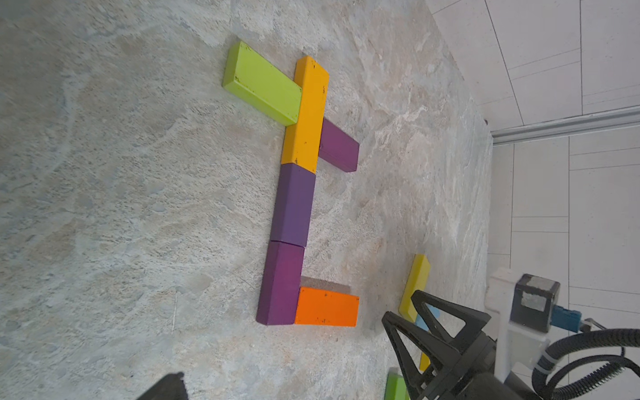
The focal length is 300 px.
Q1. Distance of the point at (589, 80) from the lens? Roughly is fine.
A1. The depth is 0.62 m.

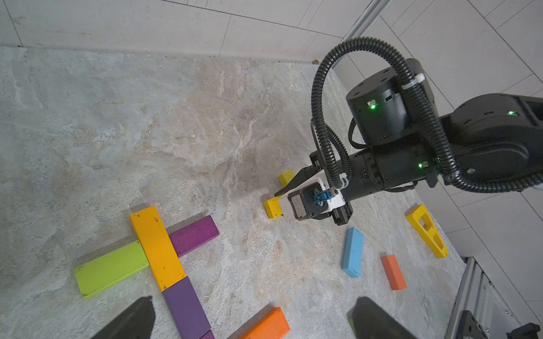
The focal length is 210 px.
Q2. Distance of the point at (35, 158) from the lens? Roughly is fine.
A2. The depth is 0.21 m.

